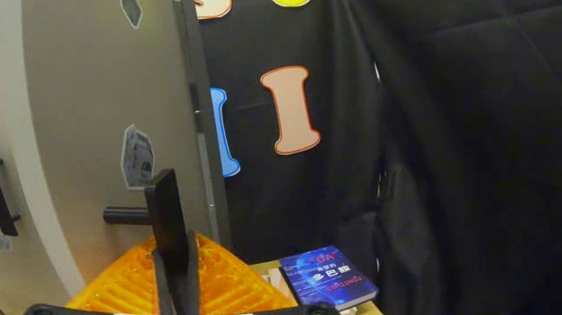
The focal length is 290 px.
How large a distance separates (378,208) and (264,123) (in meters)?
0.553

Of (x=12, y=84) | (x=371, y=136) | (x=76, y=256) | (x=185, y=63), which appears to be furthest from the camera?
(x=371, y=136)

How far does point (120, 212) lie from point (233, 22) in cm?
87.5

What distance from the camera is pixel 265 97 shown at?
89.9 cm

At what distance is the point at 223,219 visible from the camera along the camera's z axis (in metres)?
0.353

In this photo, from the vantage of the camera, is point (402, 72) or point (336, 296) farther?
point (402, 72)

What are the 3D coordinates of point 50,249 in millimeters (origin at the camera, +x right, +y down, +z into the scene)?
(-88, 49, 86)

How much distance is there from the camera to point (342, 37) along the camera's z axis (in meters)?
0.951

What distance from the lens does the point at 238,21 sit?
827 millimetres

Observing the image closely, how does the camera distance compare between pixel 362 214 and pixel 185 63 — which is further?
pixel 362 214

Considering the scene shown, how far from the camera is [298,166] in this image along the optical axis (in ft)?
3.237

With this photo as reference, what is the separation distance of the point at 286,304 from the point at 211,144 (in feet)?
0.850

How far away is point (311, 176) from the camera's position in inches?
39.89

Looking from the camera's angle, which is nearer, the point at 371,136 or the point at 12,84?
the point at 12,84

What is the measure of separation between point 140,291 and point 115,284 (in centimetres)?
1.1

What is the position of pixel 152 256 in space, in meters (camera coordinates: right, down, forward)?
(-0.051, 0.051, 0.110)

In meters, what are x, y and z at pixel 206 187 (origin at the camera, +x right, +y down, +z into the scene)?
(-0.086, 0.041, 0.334)

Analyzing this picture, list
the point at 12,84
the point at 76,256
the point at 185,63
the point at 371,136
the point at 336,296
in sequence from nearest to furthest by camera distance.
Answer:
the point at 12,84
the point at 76,256
the point at 185,63
the point at 336,296
the point at 371,136

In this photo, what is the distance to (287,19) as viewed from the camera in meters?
0.886

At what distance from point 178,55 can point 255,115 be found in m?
0.630

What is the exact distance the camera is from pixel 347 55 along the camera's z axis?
959mm

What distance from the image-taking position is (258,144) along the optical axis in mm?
918

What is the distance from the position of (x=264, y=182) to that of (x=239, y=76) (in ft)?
1.291
